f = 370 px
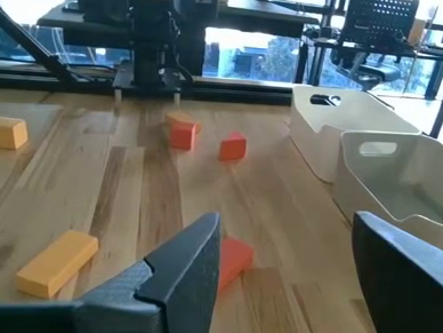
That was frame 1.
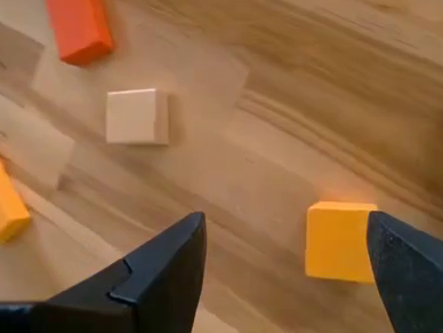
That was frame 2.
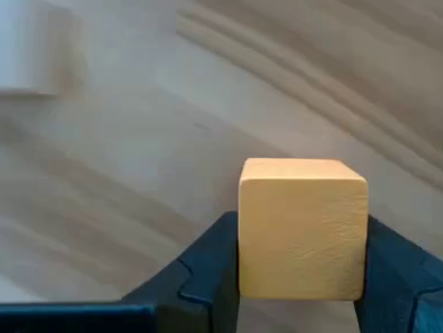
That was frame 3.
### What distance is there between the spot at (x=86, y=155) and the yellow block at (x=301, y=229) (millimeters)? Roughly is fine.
84 millimetres

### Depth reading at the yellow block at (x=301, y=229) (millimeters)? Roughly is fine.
82 millimetres

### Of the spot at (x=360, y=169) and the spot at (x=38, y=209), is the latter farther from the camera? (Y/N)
Y

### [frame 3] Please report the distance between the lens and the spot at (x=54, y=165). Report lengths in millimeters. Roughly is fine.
135 millimetres

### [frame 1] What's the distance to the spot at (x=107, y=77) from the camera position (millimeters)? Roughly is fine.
733 millimetres

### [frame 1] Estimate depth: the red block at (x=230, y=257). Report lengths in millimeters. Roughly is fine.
327 millimetres

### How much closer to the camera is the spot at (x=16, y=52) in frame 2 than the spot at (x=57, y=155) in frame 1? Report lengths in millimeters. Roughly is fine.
230 millimetres

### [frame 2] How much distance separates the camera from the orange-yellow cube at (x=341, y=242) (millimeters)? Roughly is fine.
164 millimetres

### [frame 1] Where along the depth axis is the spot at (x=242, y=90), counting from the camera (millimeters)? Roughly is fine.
791 millimetres

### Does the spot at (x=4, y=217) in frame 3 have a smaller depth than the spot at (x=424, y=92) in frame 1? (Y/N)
Y

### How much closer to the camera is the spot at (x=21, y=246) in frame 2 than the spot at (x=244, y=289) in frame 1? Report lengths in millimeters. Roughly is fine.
59 millimetres

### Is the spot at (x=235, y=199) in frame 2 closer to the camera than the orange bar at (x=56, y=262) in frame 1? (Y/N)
Y

